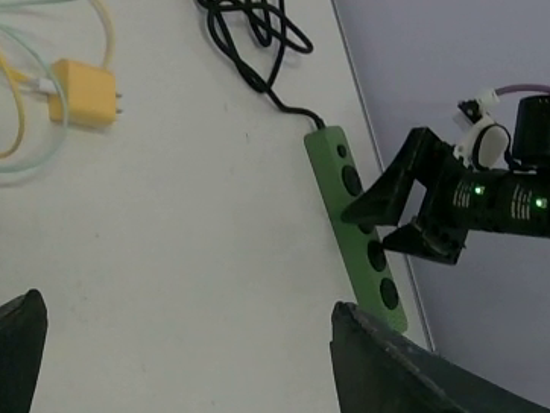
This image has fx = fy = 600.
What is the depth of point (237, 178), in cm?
57.8
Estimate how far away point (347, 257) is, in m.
0.673
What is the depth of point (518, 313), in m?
0.773
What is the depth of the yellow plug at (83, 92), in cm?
45.0
